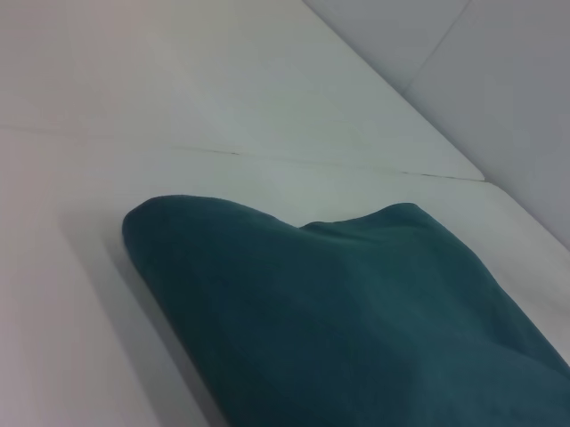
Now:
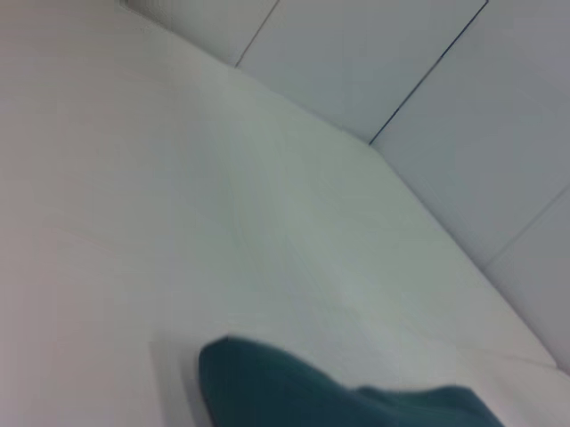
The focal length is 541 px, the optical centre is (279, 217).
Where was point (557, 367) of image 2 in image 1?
[484, 179]
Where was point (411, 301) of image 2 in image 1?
[311, 133]
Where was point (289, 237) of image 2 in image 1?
[138, 75]
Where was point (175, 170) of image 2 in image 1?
out of view
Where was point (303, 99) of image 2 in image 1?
out of view
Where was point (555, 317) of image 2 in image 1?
[480, 129]
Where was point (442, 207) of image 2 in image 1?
[354, 31]
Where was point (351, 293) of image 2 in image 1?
[227, 132]
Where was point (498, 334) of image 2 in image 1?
[417, 157]
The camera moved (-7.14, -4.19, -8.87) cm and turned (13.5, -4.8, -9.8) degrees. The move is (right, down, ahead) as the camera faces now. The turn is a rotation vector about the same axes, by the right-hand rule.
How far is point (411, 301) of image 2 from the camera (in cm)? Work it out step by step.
In image 1: (311, 133)
Lens distortion: small
With the camera's turn undone = (311, 133) rotated by (-13.5, 4.8, 9.8) degrees = (359, 271)
Shift in x = 359 − 411 = -52 px
Pixels from centre = 359 − 279 = 80 px
Depth = (focal length × move right − pixels from centre × move ahead) / shift = (541 × (-7.14) − 80 × (-8.87)) / (-52) = (-3862.74 − (-709.6)) / (-52) = -3153.14 / (-52) = 60.6 cm
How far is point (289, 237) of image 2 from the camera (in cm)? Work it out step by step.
In image 1: (138, 75)
Lens distortion: small
With the camera's turn undone = (138, 75) rotated by (-13.5, 4.8, 9.8) degrees = (204, 189)
Shift in x = 204 − 289 = -85 px
Pixels from centre = 204 − 279 = -75 px
Depth = (focal length × move right − pixels from centre × move ahead) / shift = (541 × (-7.14) − (-75) × (-8.87)) / (-85) = (-3862.74 − 665.25) / (-85) = -4527.99 / (-85) = 53.3 cm
